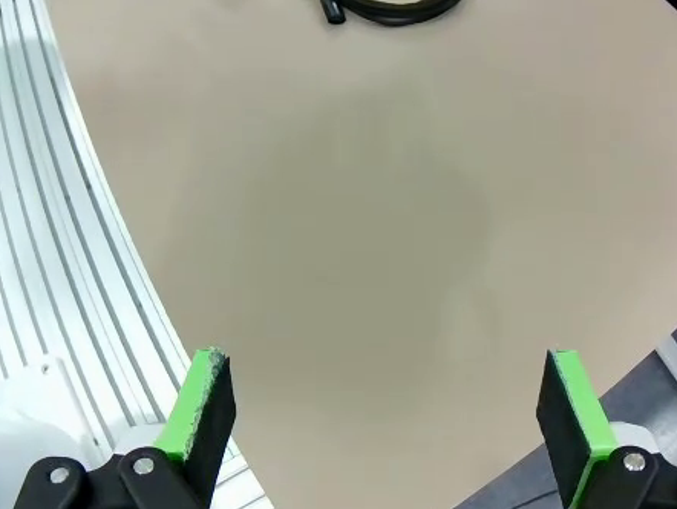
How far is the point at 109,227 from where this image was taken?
1.913 ft

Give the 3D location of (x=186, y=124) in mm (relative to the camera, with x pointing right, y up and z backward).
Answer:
(-131, 109, -454)

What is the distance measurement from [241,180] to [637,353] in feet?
1.087

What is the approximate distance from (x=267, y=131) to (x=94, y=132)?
0.161 m

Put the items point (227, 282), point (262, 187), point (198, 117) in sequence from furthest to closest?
point (198, 117) → point (262, 187) → point (227, 282)

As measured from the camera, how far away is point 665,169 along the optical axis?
41.9cm

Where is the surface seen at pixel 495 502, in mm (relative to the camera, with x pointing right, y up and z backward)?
(354, -574, -1158)

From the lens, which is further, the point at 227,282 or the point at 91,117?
the point at 91,117

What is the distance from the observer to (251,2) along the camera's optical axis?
0.507 metres

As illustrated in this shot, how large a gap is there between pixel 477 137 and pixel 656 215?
0.542ft

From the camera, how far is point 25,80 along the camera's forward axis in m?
0.678

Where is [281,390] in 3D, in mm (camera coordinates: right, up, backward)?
(-39, -92, -369)

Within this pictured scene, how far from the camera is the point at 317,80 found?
0.464 meters

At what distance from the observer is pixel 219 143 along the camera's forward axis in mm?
445

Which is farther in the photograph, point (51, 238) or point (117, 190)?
point (51, 238)

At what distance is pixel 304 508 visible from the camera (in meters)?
0.339

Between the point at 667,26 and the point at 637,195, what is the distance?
229 mm

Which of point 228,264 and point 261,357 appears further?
point 228,264

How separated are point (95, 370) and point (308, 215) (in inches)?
11.54

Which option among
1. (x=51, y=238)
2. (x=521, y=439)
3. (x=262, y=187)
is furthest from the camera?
(x=51, y=238)

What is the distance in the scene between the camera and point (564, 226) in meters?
0.405

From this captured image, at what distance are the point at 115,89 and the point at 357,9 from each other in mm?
239

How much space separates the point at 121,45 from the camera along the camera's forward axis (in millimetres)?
495
